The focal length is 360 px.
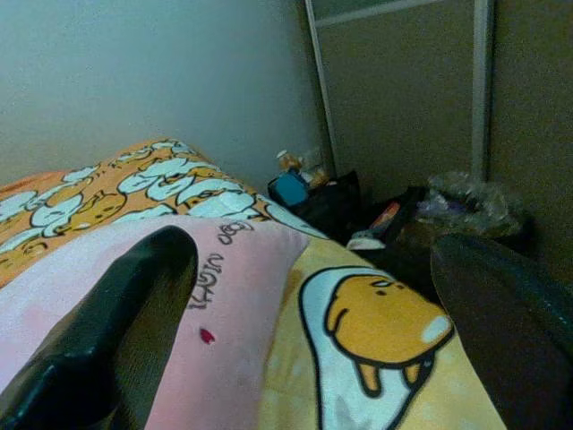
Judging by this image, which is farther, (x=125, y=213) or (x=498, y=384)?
(x=125, y=213)

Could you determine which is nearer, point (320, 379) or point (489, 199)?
point (320, 379)

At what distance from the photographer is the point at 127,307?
0.065 meters

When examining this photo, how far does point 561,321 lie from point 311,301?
30.5 centimetres

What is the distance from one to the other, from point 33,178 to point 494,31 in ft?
4.099

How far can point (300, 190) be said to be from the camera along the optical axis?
111.6 centimetres

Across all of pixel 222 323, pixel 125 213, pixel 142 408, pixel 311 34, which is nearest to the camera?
pixel 142 408

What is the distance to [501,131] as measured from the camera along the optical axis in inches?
33.01

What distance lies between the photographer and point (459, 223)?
833 mm

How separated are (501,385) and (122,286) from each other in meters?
0.081

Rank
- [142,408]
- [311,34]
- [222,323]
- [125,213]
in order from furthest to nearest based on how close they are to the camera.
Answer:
[311,34] > [125,213] > [222,323] > [142,408]

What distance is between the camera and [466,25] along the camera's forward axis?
2.616 ft

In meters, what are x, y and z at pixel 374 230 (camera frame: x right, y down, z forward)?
(0.223, 0.051, 0.917)

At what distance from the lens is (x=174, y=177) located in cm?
77.7

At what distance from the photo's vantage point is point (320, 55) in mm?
1212

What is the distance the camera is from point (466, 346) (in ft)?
0.294

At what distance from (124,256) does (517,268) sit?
0.281 ft

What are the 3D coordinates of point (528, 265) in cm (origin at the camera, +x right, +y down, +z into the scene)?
(5.1, 1.2, 7.6)

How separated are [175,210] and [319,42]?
2.763ft

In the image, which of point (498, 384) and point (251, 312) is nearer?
point (498, 384)

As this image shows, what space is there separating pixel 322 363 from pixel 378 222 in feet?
2.237

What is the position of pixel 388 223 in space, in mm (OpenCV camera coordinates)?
(258, 33, 920)

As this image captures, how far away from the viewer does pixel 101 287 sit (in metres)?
0.070
